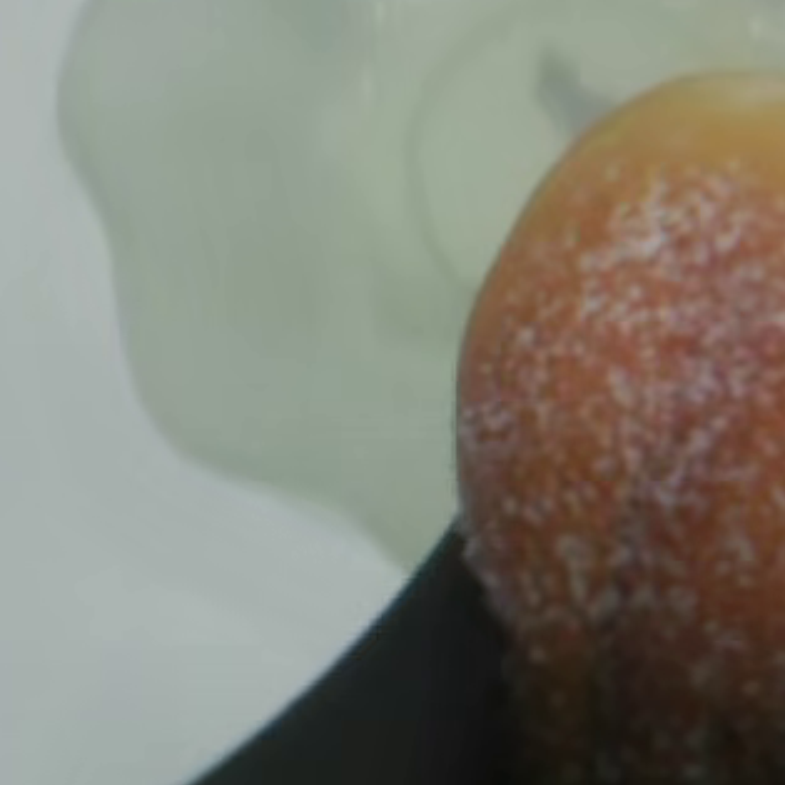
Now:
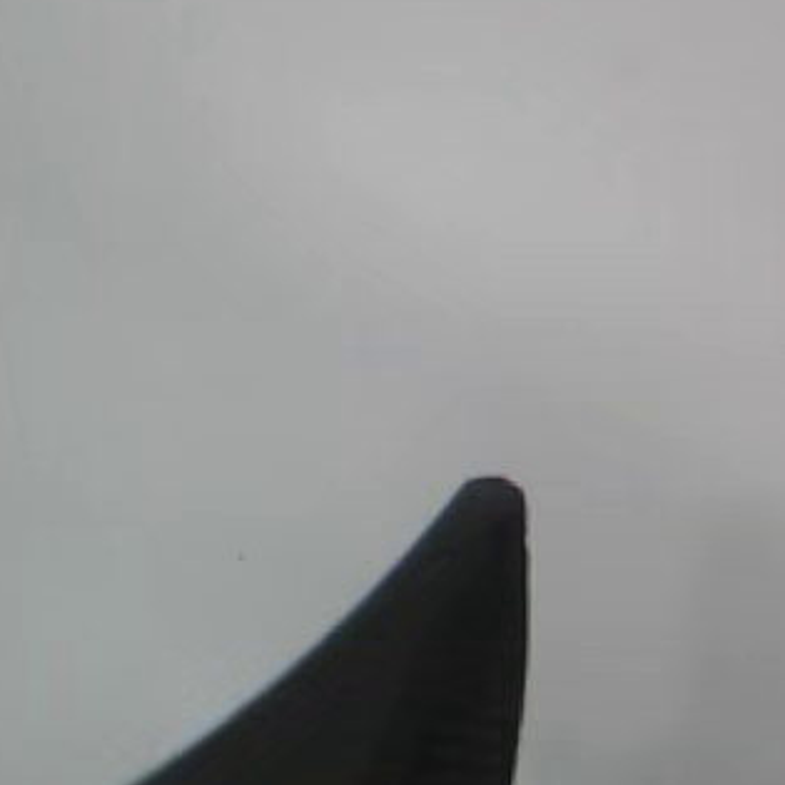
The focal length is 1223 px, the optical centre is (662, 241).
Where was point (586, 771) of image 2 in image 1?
out of view
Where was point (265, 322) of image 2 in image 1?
out of view
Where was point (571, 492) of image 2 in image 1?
out of view
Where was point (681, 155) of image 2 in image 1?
out of view
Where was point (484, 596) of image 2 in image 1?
on the gripper
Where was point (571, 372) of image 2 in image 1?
out of view
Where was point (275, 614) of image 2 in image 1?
out of view
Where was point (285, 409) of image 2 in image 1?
out of view
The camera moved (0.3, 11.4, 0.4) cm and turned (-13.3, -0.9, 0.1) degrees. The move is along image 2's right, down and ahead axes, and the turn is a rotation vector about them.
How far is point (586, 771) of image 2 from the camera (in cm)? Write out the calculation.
Same point in image 1: out of view, so can't triangulate
Estimated depth: about 28.1 cm
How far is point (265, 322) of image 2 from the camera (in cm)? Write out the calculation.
Same point in image 1: out of view, so can't triangulate
Estimated depth: about 28.4 cm
